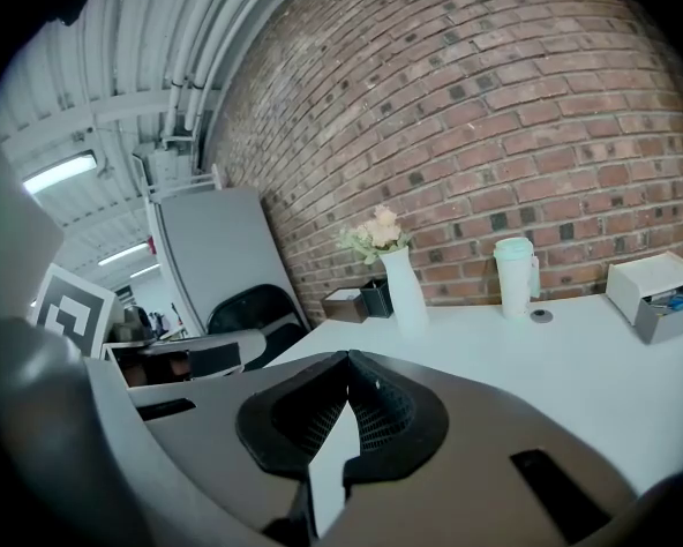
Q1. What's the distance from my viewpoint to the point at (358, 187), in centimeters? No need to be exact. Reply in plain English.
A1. From the viewpoint of this photo, the point at (358, 187) is 55 cm away.

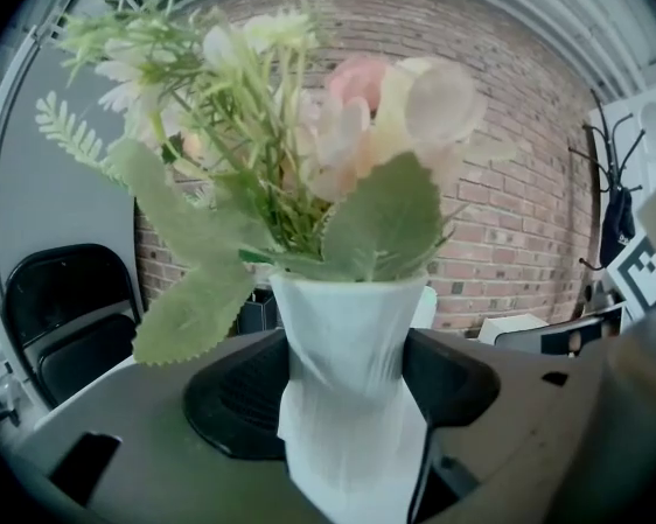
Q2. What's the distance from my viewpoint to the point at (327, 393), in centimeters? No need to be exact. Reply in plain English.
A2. From the viewpoint of this photo, the point at (327, 393) is 7 cm away.

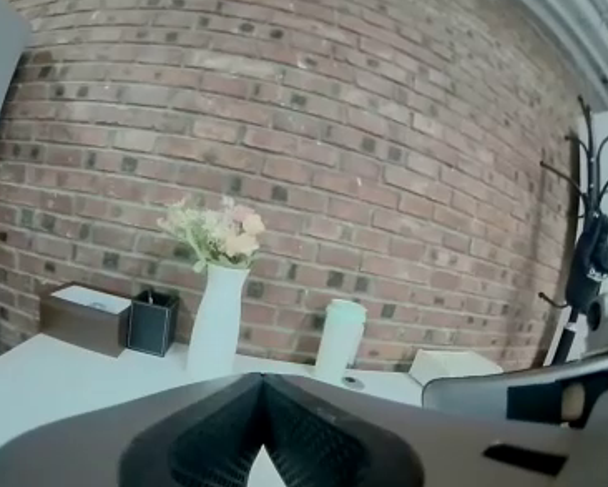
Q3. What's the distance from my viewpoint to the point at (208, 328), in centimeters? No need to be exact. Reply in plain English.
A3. From the viewpoint of this photo, the point at (208, 328) is 41 cm away.

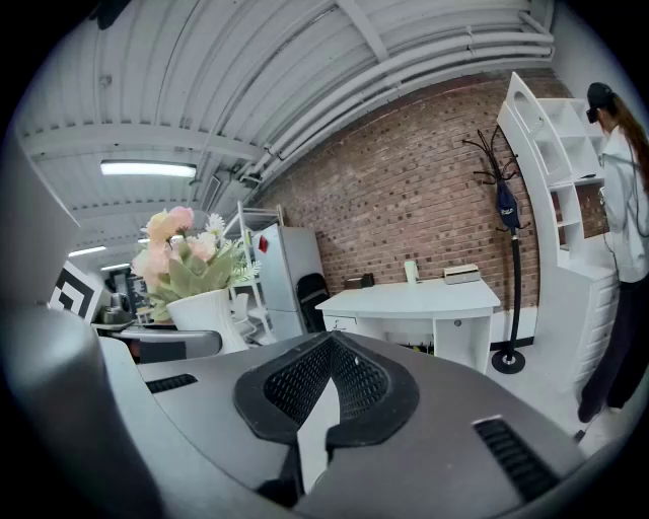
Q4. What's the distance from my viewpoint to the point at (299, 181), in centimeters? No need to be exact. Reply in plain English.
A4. From the viewpoint of this photo, the point at (299, 181) is 190 cm away.

